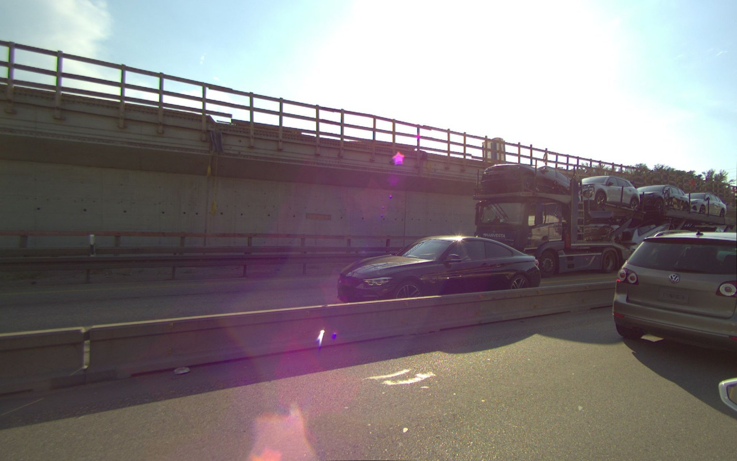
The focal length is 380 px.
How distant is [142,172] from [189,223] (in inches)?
93.3

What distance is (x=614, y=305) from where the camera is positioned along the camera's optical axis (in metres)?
4.76

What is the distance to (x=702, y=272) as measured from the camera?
4.15 m

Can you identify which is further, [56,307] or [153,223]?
[153,223]

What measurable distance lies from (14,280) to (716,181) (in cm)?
5127

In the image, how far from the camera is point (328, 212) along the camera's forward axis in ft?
57.3

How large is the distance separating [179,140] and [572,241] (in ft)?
48.0

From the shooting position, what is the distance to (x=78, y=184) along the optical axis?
12824 millimetres

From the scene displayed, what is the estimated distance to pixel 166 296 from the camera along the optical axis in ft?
25.9

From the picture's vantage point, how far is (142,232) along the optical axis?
1237 cm

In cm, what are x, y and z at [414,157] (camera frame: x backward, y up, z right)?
(-1833, 352, 209)

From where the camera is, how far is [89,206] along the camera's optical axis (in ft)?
42.5

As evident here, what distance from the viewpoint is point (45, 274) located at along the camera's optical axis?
10725 millimetres

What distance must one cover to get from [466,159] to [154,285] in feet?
52.6

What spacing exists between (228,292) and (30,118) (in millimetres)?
8812

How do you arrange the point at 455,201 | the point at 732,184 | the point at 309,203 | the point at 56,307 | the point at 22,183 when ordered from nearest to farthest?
the point at 56,307
the point at 22,183
the point at 309,203
the point at 455,201
the point at 732,184

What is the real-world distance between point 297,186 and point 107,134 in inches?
276

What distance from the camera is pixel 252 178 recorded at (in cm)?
1572

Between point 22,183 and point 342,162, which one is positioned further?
point 342,162

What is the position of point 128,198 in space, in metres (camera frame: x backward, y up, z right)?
(-13.53, 1.20, -8.71)

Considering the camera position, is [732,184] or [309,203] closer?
[309,203]

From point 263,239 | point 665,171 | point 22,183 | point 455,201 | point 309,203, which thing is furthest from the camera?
point 665,171

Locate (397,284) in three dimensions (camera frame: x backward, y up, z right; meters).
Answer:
(-6.47, -0.84, 0.45)
